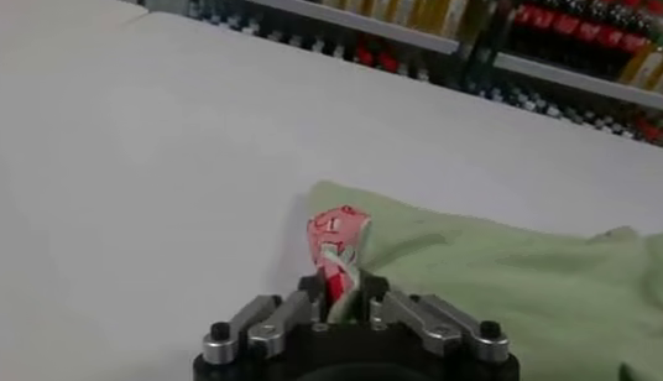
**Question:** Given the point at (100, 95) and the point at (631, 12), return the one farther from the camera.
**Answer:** the point at (631, 12)

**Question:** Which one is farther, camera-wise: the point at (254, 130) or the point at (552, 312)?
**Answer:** the point at (254, 130)

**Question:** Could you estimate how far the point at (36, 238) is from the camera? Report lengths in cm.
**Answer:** approx. 21.6 cm

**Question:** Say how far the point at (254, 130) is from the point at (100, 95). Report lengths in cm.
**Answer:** approx. 13.6 cm

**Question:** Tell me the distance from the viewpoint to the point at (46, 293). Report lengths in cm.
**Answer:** approx. 19.3 cm

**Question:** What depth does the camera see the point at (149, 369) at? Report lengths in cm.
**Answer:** approx. 17.9 cm

